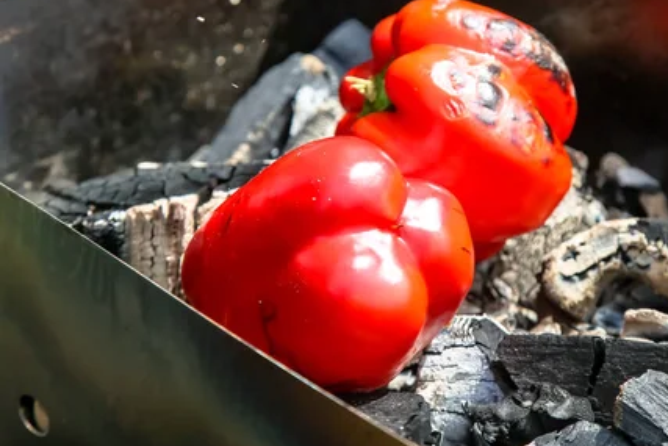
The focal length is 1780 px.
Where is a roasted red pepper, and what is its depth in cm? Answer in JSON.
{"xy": [332, 263], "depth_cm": 54.5}
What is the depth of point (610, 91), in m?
0.735
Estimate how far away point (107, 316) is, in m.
0.535
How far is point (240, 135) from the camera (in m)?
0.736
